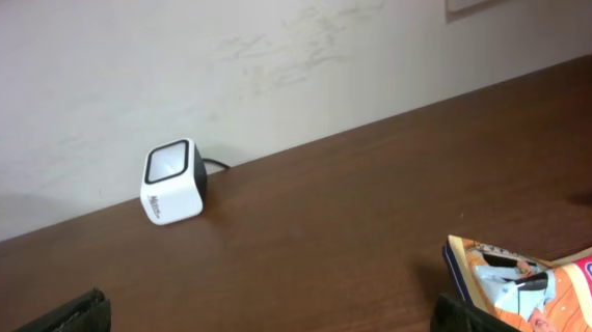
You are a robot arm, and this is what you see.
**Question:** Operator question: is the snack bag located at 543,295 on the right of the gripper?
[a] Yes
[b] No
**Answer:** a

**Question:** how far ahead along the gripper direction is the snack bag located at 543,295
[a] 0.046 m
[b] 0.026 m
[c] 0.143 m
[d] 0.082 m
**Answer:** d

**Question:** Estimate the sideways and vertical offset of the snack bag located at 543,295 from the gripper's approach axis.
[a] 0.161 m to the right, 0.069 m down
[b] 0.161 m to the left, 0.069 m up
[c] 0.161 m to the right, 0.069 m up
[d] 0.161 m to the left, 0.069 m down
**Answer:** a

